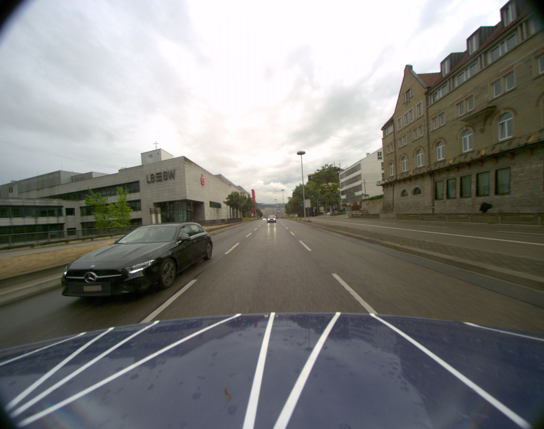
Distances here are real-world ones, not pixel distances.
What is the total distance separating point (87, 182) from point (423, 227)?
202 ft

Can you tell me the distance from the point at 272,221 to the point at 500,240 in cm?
3000

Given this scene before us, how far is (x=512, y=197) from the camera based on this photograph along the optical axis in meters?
16.4

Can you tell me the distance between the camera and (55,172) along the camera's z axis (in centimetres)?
4887

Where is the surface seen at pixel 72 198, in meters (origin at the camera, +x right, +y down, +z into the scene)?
(-47.82, -3.74, 46.58)

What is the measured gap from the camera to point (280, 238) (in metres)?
13.1

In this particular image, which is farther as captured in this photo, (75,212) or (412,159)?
(75,212)

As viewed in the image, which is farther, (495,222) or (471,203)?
(471,203)

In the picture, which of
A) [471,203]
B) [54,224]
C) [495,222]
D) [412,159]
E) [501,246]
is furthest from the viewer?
[54,224]

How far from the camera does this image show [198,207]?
141 ft

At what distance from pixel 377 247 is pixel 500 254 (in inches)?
142

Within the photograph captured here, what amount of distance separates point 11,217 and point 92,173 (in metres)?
16.1

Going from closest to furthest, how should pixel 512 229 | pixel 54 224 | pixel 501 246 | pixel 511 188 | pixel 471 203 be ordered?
pixel 501 246, pixel 512 229, pixel 511 188, pixel 471 203, pixel 54 224

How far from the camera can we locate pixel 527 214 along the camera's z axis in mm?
15344

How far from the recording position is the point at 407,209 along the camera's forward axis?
29165 millimetres

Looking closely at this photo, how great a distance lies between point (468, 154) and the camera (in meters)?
20.0

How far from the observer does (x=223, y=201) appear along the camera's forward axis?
189ft

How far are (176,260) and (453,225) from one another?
857 inches

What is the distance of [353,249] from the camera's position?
27.5 feet

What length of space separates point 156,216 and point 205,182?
13506mm

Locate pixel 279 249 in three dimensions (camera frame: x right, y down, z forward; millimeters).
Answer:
(374, 1660, 9184)

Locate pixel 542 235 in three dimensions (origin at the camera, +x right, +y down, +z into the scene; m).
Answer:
(13.71, 1.09, 9.68)

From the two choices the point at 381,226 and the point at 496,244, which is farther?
the point at 381,226
